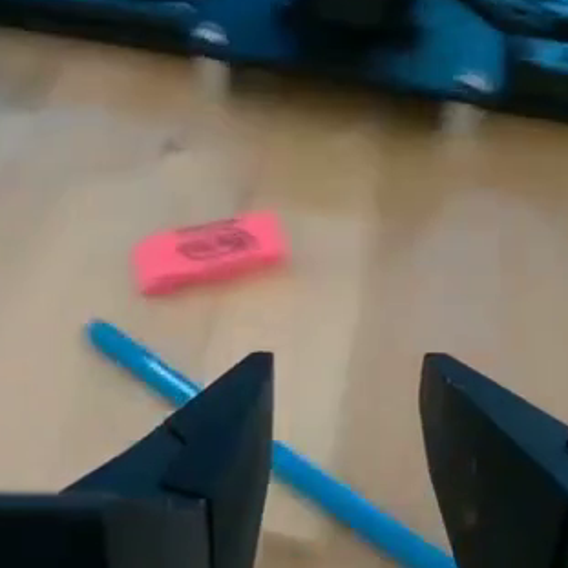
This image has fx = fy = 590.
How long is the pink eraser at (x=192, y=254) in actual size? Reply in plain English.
In real life, the pink eraser at (x=192, y=254) is about 50 mm long.

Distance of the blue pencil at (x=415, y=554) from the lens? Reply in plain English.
Along the camera's viewing axis, the blue pencil at (x=415, y=554) is 150 mm out.

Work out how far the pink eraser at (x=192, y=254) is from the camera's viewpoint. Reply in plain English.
The distance from the camera to the pink eraser at (x=192, y=254) is 199 mm.

